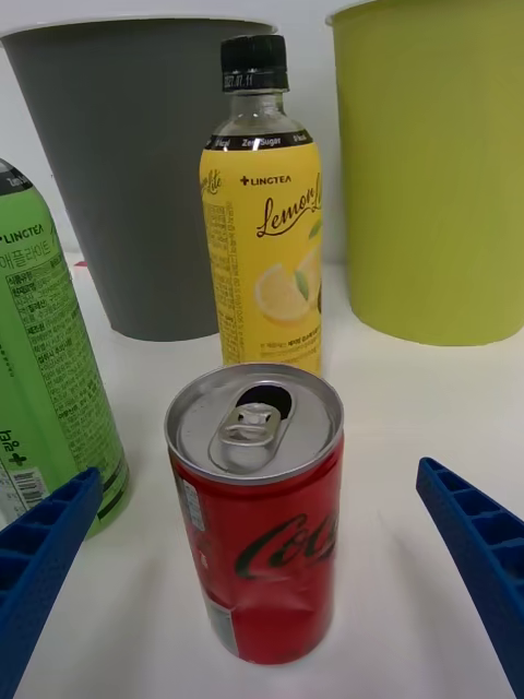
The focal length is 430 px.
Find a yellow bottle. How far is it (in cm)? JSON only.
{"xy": [261, 186], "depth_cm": 19.8}
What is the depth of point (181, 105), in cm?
27.9
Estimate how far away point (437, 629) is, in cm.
16.8
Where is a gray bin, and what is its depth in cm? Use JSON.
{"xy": [124, 129], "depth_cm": 28.2}
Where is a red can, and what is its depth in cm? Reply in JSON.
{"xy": [257, 474], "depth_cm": 10.6}
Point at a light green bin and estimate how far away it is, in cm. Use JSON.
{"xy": [431, 122], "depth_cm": 26.5}
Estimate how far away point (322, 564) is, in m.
0.13
